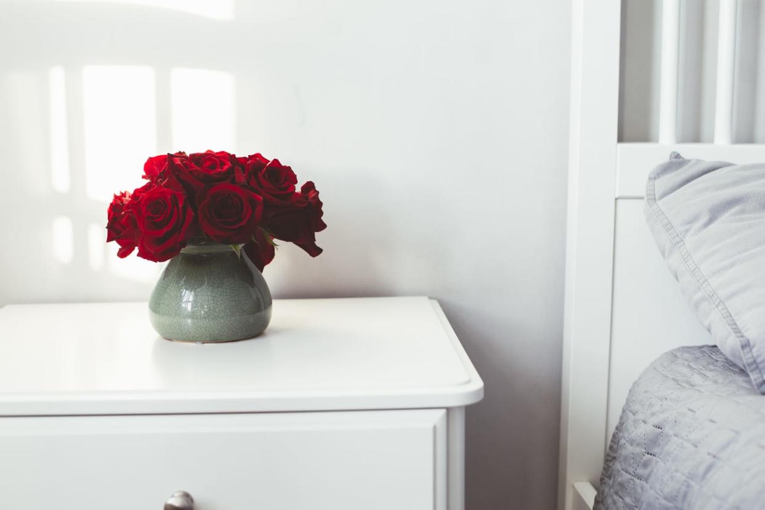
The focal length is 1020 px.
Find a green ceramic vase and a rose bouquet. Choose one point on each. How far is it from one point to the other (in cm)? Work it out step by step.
Green ceramic vase: at (209, 296), depth ≈ 110.3 cm
Rose bouquet: at (215, 207), depth ≈ 106.0 cm
Difference in the image plane ≈ 9.5 cm
Depth difference = 110.3 − 106.0 = 4.3 cm
Straight-line distance = √(difference in the image plane² + depth difference²) = √(9.5² + 4.3²) = 10.4 cm
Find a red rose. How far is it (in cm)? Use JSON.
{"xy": [161, 222], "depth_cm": 104.6}
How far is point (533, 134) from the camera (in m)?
1.331
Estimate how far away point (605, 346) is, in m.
1.283
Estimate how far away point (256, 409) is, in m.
0.968
